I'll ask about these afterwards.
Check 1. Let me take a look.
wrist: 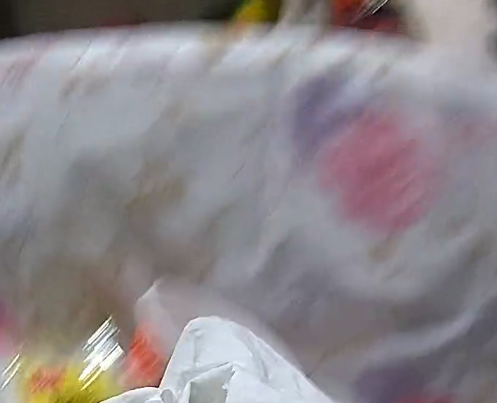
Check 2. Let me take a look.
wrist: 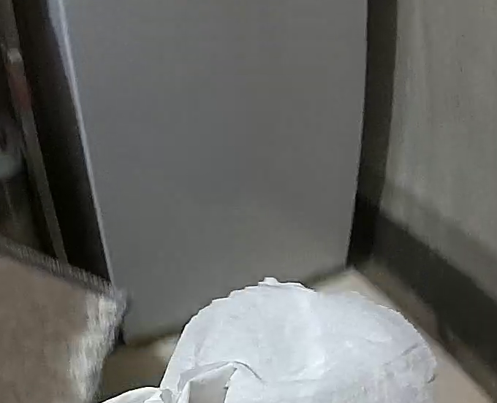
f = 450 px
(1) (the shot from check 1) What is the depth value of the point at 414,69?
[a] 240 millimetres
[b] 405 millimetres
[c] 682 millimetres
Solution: [b] 405 millimetres
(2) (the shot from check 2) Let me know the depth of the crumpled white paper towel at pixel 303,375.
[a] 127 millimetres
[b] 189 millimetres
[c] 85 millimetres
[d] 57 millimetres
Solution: [a] 127 millimetres
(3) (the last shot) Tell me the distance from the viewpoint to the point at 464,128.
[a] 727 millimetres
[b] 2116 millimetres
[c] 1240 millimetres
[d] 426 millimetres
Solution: [a] 727 millimetres
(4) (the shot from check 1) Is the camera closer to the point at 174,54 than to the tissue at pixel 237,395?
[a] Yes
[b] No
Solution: [b] No
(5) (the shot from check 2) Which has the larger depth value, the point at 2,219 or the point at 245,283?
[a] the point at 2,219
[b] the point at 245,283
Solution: [b] the point at 245,283
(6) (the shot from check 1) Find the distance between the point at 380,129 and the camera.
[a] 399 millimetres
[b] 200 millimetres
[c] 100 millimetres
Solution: [a] 399 millimetres
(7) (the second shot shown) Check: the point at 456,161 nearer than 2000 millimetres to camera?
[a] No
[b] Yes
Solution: [b] Yes
